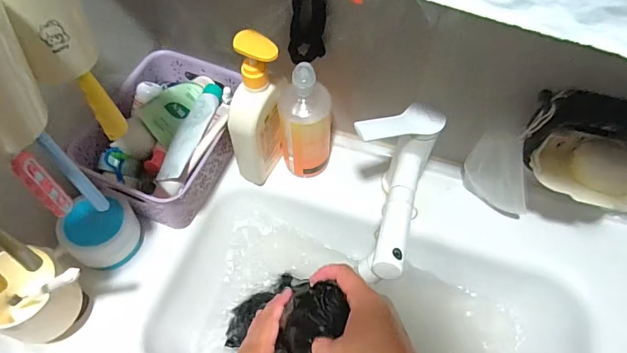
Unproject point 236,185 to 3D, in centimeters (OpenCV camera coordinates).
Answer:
(-12.0, 1.3, 64.2)

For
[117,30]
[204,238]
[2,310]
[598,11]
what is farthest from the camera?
[204,238]

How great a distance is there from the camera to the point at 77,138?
0.523m

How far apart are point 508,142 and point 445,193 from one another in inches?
4.91

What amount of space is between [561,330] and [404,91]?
373 millimetres

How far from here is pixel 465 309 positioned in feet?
2.028

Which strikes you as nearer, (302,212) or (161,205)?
(161,205)

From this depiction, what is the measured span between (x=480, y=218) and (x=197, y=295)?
42.2 cm

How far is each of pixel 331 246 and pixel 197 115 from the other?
282mm

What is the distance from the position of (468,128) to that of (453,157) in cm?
5.6

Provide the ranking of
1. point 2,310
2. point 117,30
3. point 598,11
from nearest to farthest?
point 598,11, point 2,310, point 117,30

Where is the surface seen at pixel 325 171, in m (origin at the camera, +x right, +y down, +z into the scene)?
(0.018, -0.009, 0.654)

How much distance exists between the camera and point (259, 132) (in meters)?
0.536

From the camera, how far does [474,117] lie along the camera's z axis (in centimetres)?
55.7

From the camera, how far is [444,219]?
630 mm

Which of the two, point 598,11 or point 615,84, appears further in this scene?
point 615,84

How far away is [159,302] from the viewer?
0.537 metres

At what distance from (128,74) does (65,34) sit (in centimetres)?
31.2

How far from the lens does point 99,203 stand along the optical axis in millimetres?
399

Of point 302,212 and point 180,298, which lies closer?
point 180,298

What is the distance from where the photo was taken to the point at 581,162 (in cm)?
50.0

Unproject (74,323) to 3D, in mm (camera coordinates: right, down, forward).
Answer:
(-284, 175, 485)

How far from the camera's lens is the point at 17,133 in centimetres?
28.2
